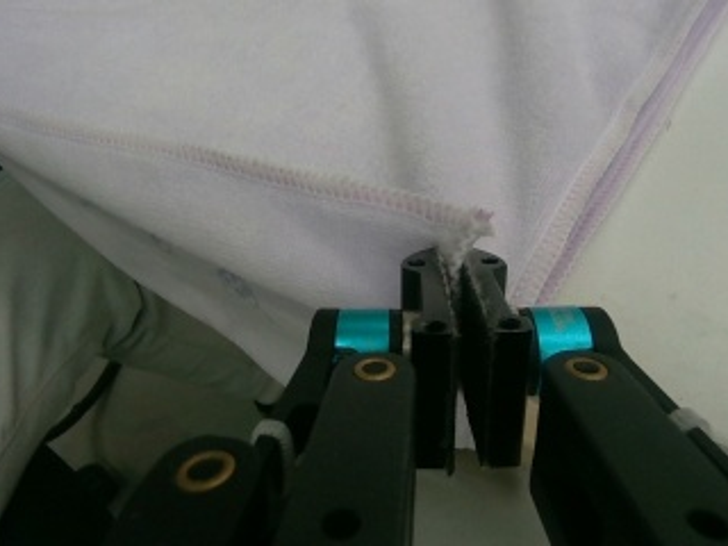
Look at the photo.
Operator: How far off is the surface at column 601, row 387 from whoever took this picture?
Robot: Approx. 6.5 cm.
Operator: What's the range from the camera to the surface at column 713, row 240?
Robot: Approx. 13.9 cm.
Operator: What's the camera depth reading for the surface at column 110, row 176?
Robot: Approx. 17.4 cm.
Operator: Need depth of the surface at column 660, row 76 from the camera.
Robot: Approx. 18.1 cm.
Operator: What's the distance from my viewpoint to the surface at column 342, row 130?
Robot: Approx. 18.3 cm.
Operator: Find the depth of the surface at column 262, row 315.
Robot: Approx. 17.2 cm.
